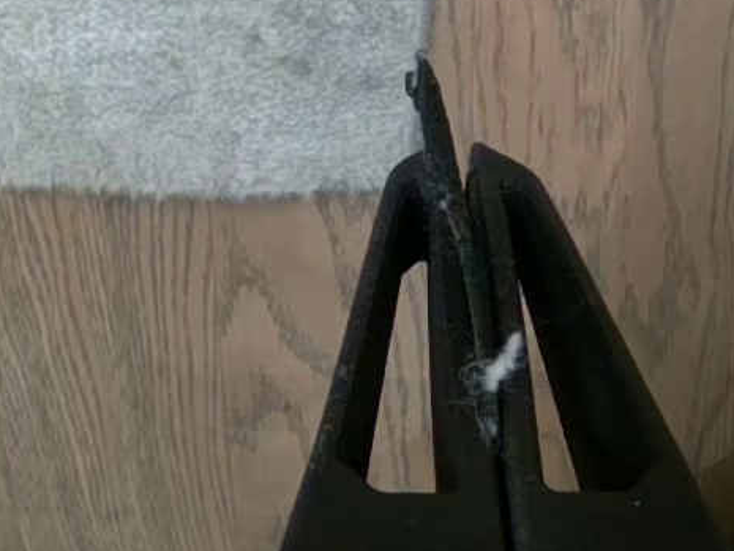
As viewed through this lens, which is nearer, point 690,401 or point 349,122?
point 349,122

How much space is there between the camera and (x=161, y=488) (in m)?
0.59

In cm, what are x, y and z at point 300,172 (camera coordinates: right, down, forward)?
(-3.1, -4.7, 47.0)

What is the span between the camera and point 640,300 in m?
0.53

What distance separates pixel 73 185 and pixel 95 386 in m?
0.13

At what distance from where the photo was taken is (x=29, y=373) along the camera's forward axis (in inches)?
22.01

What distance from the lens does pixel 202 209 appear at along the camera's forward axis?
20.01 inches

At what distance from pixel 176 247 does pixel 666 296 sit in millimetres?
252

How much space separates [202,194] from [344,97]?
0.08 metres

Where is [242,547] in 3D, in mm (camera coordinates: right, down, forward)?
(-75, 161, 612)

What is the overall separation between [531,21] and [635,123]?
0.235 feet

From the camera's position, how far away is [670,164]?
492mm

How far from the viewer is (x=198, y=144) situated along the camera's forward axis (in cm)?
46.4

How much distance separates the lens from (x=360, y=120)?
0.46 meters

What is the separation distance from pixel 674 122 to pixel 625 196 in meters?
0.04

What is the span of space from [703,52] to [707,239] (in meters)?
0.10

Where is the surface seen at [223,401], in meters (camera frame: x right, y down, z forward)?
(-0.079, 0.069, 0.564)

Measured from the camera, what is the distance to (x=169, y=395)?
0.56 metres

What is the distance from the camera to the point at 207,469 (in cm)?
58.6
